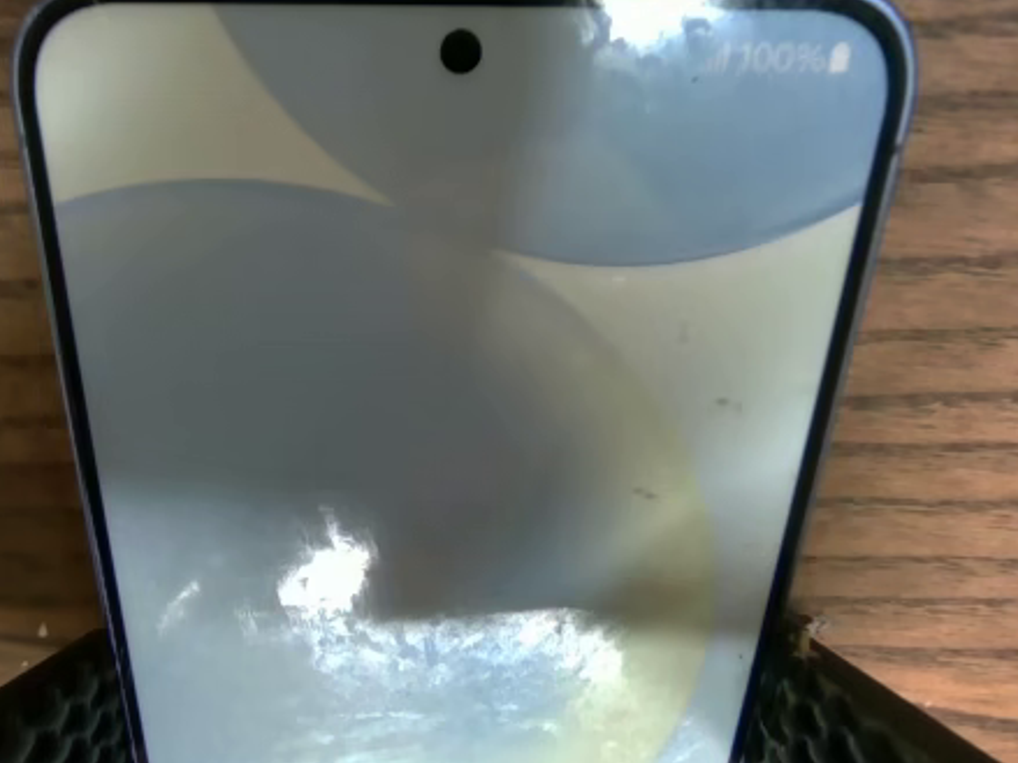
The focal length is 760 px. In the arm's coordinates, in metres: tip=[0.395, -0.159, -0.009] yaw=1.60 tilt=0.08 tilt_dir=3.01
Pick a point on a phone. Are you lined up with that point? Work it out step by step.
Phone: pixel (462, 223)
Going straight down, the gripper lands at: (402, 668)
Gap right in the picture ≈ 0.006 m
Gap up in the picture ≈ 0.056 m
Picture right, in the arm's axes = (cos(yaw), sin(yaw)) = (cos(1.60), sin(1.60)) = (-0.029, 1.000)
Picture up, in the arm's axes = (-sin(yaw), cos(yaw)) = (-1.000, -0.029)
Move = gap right × picture right + gap up × picture up = 0.006 × (-0.029, 1.000) + 0.056 × (-1.000, -0.029) = (-0.056, 0.004) m
Goal = tip + move = (0.395, -0.159) + (-0.056, 0.004) = (0.339, -0.155) m
Length of the move = √((-0.056)² + 0.004²) = 0.056 m
Lined up (within 0.02 m)? 0.056 ≥ 0.02, so no
